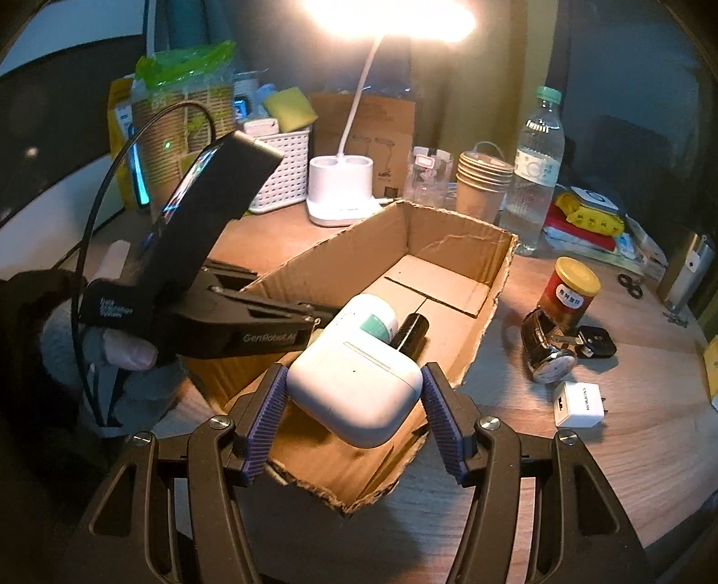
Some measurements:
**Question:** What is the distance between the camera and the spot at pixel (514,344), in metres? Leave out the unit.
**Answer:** 0.230

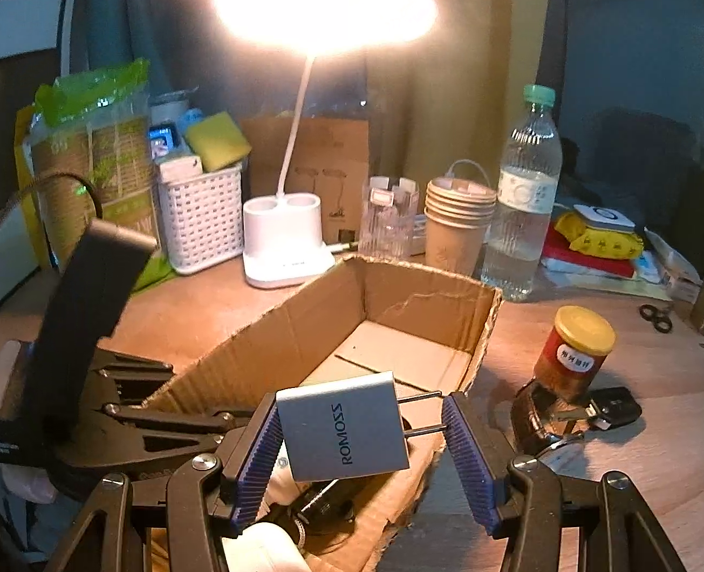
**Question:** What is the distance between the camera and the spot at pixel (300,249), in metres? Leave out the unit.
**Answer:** 0.388

